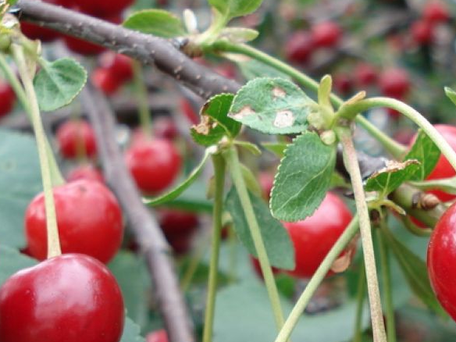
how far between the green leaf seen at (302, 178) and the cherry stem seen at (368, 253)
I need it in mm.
15 mm
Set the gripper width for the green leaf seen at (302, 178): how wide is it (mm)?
7 mm
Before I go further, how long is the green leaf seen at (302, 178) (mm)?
12 mm
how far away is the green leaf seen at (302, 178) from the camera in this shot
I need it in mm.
152 mm
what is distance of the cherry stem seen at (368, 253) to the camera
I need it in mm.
144 mm
